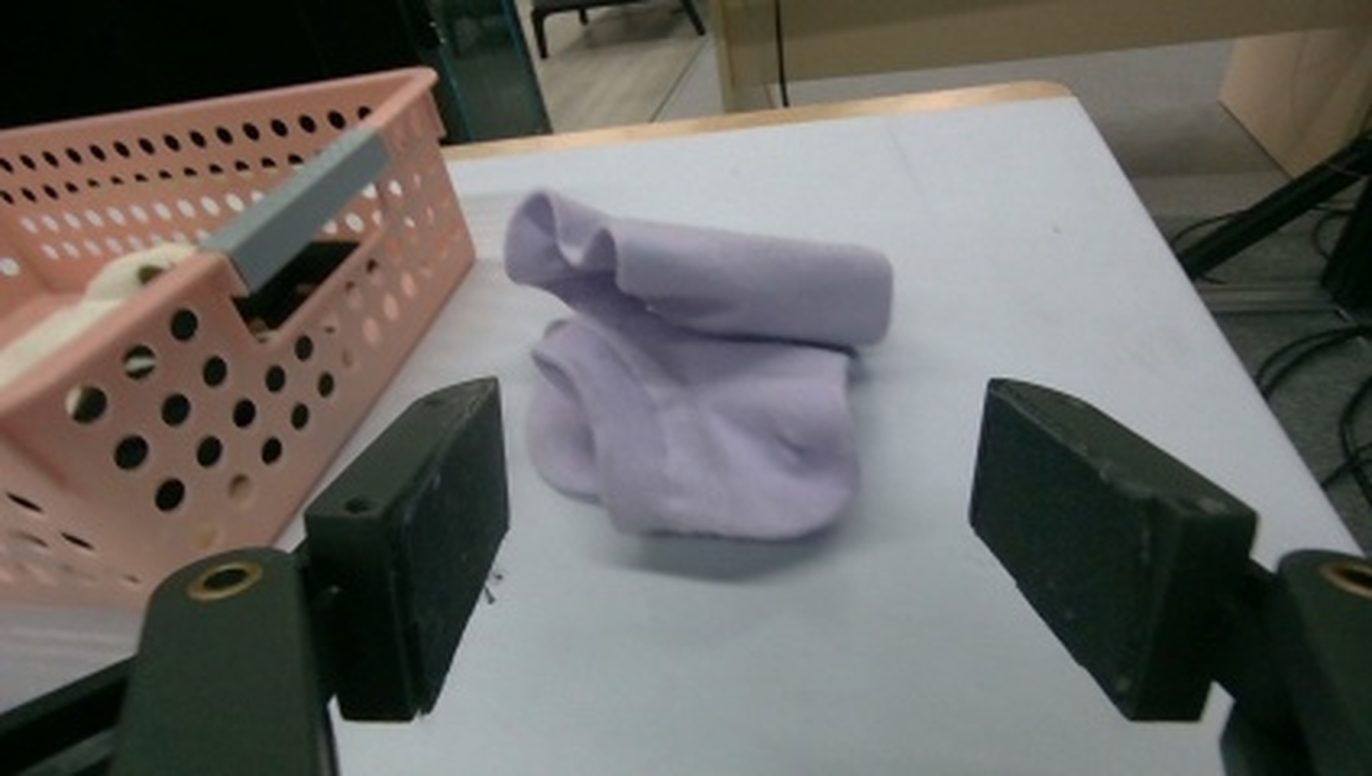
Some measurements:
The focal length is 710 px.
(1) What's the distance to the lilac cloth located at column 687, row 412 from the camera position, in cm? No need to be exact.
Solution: Estimated at 21 centimetres.
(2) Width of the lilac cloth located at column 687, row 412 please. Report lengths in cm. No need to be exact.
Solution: About 10 centimetres, judging by the image.
